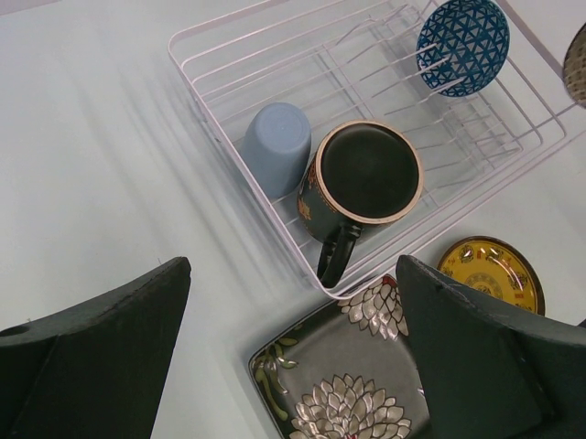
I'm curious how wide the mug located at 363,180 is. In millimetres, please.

82 mm.

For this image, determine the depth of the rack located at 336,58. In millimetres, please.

511 mm.

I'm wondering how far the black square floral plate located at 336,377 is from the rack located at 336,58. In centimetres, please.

42.2 cm.

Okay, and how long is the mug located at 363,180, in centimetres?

14.2 cm.

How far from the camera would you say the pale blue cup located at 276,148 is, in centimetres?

32.1 cm.

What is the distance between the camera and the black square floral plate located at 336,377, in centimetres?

38.7 cm.

